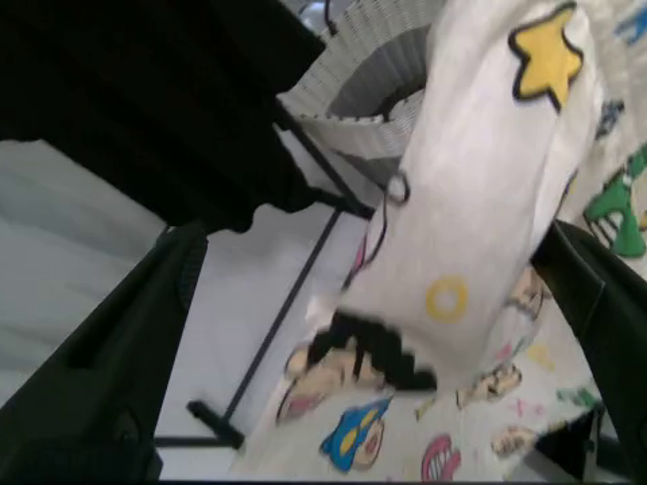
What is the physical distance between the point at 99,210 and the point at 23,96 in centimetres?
74.5

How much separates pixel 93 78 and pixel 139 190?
0.794ft

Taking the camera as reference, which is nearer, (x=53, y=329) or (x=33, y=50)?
(x=33, y=50)

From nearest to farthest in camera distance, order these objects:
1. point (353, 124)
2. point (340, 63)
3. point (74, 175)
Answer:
point (353, 124), point (340, 63), point (74, 175)

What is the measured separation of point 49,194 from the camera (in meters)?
1.191

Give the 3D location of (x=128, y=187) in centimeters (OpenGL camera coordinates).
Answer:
(-35.8, 10.0, -81.4)

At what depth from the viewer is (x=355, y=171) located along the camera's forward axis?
4.012 ft

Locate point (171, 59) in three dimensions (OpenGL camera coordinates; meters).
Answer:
(-0.205, 0.248, -0.598)

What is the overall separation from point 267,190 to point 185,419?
781 millimetres

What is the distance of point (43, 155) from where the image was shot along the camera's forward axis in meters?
1.150

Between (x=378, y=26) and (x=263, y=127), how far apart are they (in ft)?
1.545

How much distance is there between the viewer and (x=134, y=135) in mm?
721

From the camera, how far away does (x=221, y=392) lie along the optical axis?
4.150ft

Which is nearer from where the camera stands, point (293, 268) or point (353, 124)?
point (353, 124)

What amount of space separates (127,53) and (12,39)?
140 mm

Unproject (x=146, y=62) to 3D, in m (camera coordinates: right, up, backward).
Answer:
(-0.242, 0.246, -0.602)

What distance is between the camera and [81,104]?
2.174 ft

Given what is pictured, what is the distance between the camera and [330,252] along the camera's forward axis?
1294 mm

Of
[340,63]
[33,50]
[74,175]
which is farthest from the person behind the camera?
[74,175]

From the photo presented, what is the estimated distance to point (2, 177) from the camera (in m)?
1.072

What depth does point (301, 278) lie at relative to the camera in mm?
1296

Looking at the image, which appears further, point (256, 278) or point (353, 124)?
point (256, 278)

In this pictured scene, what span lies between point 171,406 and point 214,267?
0.440 m
